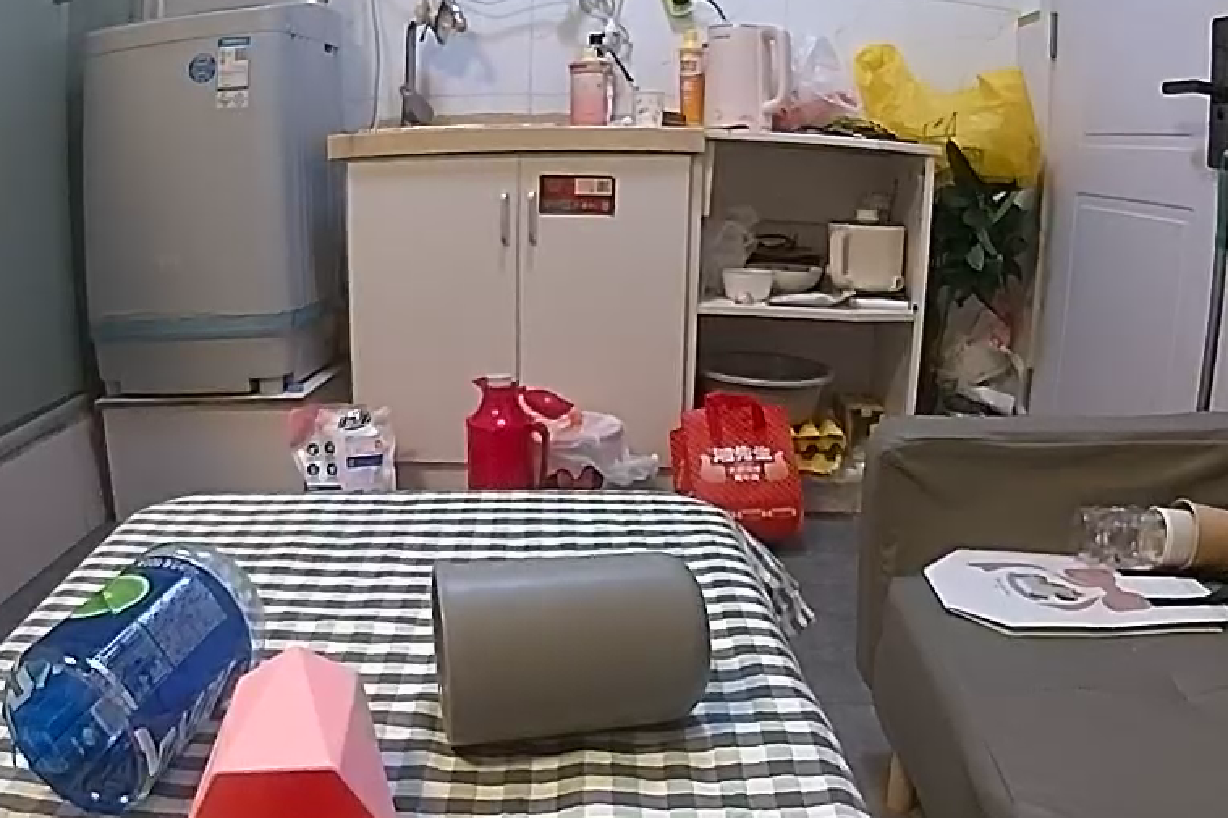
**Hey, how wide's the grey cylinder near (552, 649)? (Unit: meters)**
0.065 m

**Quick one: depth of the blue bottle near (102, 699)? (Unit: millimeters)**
306 mm

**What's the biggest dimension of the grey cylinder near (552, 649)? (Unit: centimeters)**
10.0 cm

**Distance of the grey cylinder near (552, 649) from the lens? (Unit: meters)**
0.358 m

